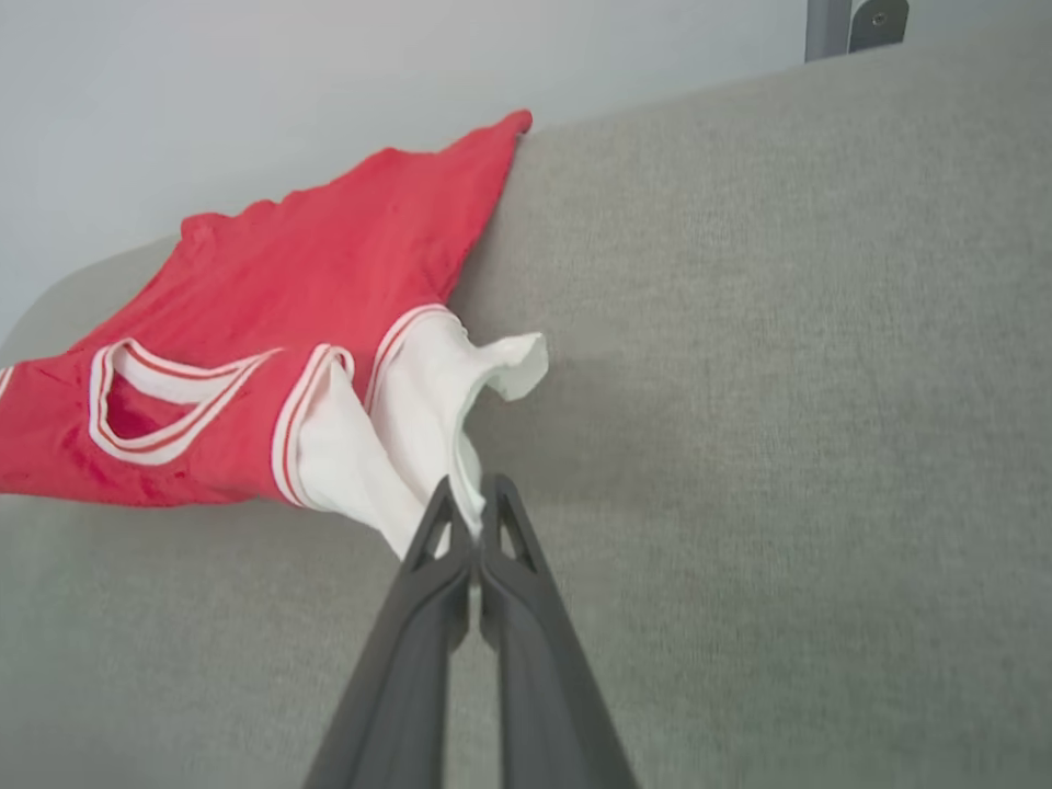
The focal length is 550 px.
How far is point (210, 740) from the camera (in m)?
0.251
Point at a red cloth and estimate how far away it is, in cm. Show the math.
Position in the image: (282, 288)
Opposite edges: (76, 499), (531, 121)
Span in the image = √((531 − 76)² + (499 − 121)²) = 592 px
Actual span ≈ 36.7 cm
Distance = focal length × actual span / span in the image = 550 × 36.7 / 592 = 34.1 cm
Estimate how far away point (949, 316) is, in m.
0.207
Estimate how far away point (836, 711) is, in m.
0.166
